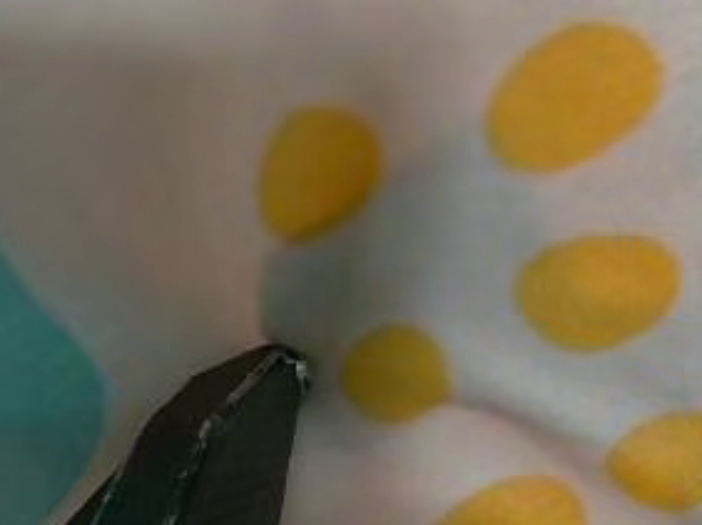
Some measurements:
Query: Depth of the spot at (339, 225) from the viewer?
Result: That's 9.8cm.
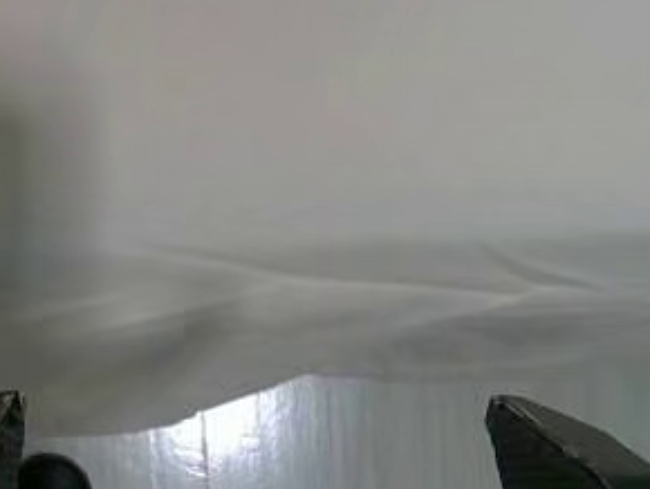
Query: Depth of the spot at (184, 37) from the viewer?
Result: That's 23.0cm.
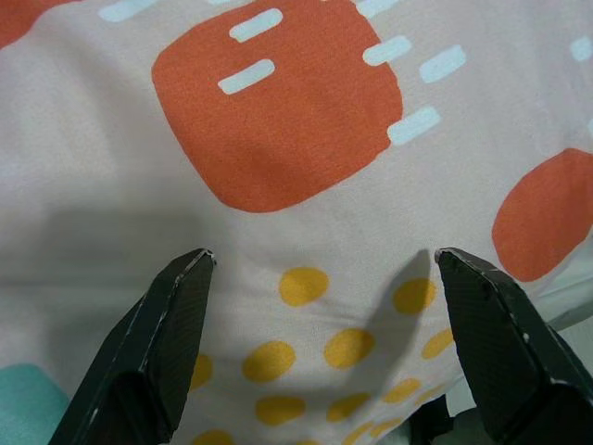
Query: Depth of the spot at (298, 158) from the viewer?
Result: That's 10.9cm.
